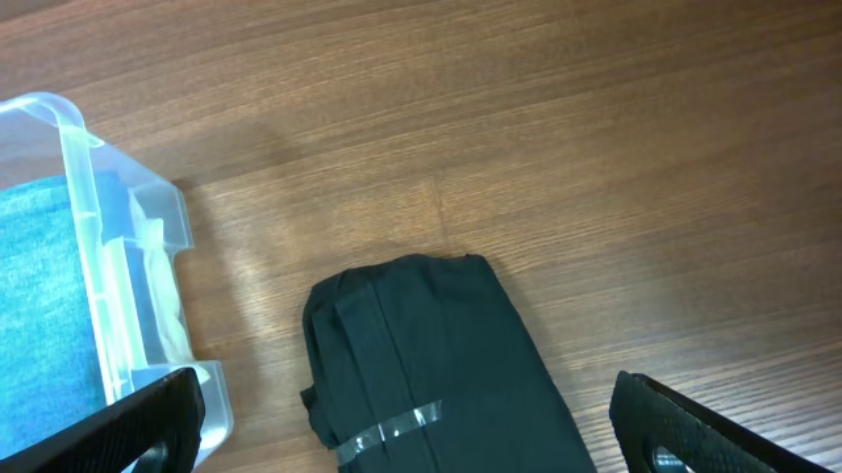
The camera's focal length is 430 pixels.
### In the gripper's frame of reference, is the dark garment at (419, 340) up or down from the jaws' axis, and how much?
down 13.1cm

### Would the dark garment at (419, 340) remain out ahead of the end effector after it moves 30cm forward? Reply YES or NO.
NO

